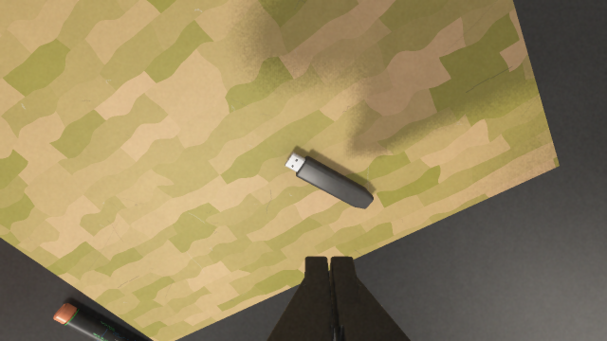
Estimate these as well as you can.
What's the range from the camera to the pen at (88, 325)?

Roughly 20.0 cm.

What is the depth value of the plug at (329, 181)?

Roughly 14.3 cm.

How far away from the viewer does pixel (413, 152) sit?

It's roughly 14.3 cm from the lens.

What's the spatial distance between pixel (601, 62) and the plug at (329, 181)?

Just about 12.5 cm.

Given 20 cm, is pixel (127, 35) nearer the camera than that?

yes

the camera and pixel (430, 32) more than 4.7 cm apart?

yes

